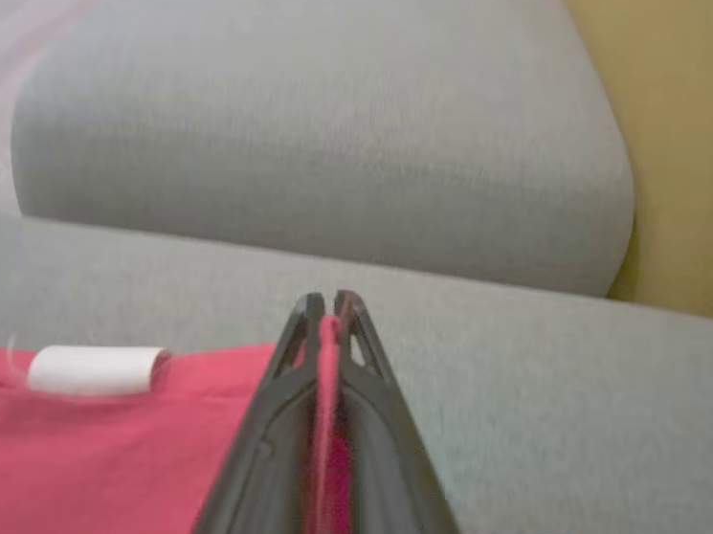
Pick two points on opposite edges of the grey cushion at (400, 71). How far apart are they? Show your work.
Actual span ~ 49.4 cm
Opposite edges: (77, 26), (605, 101)
Span in the image = sqrt((605 - 77)**2 + (101 - 26)**2) = 533 px
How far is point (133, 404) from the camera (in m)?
0.158
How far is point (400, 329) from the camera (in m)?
0.217
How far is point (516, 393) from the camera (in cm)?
19.4
